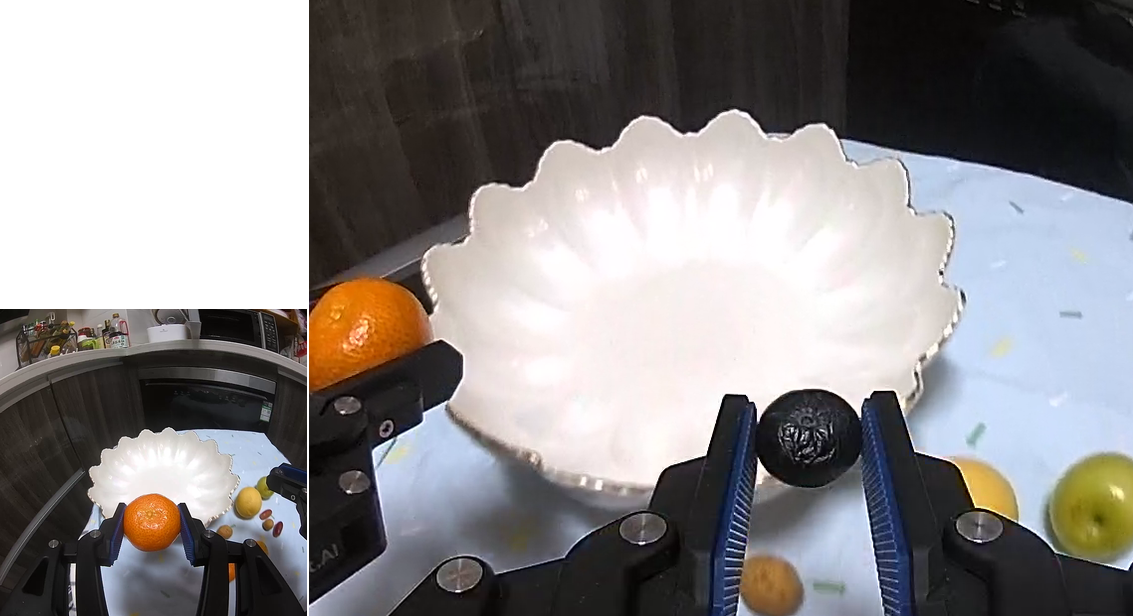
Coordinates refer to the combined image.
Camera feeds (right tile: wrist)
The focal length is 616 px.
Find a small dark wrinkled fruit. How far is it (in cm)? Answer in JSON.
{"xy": [809, 440], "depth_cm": 11.2}
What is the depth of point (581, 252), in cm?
37.4
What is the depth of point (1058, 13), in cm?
49.9
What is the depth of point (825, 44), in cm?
73.7
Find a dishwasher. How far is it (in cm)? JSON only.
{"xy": [1117, 63], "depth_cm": 47.9}
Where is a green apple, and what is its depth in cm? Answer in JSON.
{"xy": [1104, 506], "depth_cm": 21.5}
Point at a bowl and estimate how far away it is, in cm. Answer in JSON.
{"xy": [687, 292], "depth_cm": 36.9}
